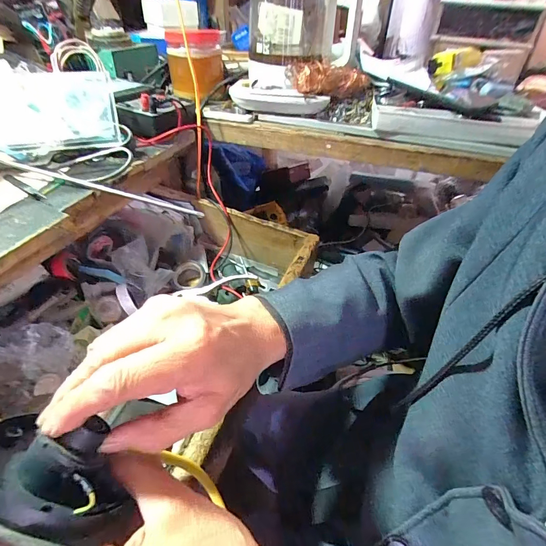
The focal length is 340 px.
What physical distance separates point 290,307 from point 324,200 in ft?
2.35

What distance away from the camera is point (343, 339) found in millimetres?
318

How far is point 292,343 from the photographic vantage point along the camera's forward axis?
0.28m

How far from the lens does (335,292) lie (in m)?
0.33

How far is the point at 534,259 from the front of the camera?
20.3 centimetres

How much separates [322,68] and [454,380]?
0.50m

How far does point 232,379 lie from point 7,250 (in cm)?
26.1

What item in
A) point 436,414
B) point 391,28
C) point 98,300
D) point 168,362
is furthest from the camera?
point 391,28

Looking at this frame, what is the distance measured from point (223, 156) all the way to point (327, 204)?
1.033 feet

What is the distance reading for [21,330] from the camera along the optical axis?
370 mm

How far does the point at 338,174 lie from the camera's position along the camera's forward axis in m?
0.91

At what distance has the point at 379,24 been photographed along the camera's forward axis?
2.09m

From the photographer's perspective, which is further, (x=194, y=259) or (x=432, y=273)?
(x=194, y=259)

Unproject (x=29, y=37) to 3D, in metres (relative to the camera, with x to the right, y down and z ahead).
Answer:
(-0.409, -0.394, 0.577)

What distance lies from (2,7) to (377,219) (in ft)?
2.69

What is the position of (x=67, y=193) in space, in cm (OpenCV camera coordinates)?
(-24.0, -9.3, 40.2)

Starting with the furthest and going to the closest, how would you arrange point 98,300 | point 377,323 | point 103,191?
1. point 98,300
2. point 103,191
3. point 377,323

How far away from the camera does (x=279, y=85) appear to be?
577 mm

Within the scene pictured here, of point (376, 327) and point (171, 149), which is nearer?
point (376, 327)

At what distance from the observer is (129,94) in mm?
527

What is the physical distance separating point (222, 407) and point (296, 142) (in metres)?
0.45

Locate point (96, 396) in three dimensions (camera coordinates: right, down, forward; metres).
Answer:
(-0.091, 0.064, 0.177)

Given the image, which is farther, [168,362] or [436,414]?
[436,414]
